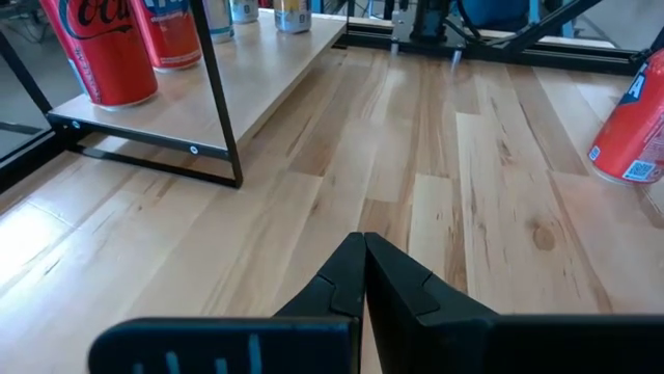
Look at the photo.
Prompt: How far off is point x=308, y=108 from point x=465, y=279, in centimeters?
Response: 28.7 cm

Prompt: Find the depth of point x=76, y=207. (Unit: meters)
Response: 0.292 m

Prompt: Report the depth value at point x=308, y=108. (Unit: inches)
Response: 17.2 in

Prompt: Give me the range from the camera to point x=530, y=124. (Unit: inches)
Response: 16.7 in

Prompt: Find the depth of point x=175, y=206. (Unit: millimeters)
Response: 297 mm

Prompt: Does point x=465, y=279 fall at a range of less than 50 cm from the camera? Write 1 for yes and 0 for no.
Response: 1

